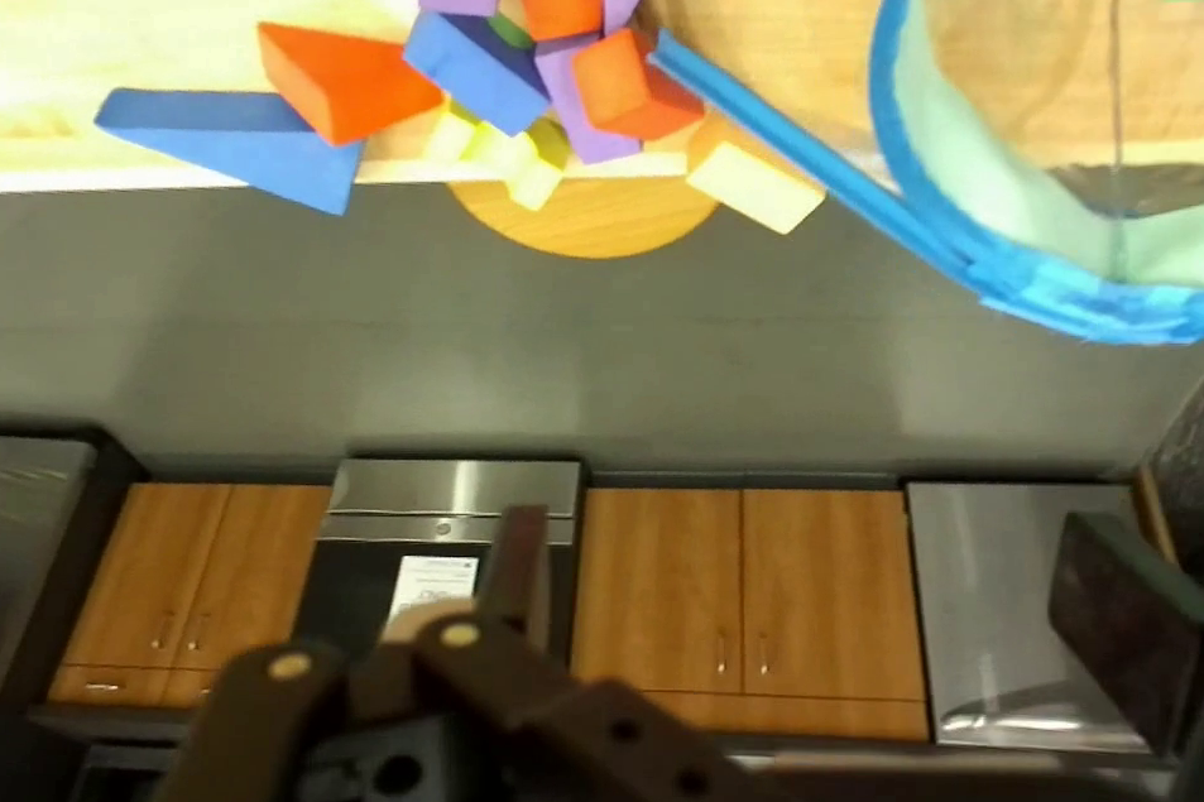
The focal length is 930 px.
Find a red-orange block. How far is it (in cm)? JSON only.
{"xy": [344, 77], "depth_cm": 50.3}
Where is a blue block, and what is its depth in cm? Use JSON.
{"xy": [231, 130], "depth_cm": 53.7}
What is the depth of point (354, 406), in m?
2.486
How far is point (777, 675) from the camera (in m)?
2.206
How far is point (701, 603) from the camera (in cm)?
233.6
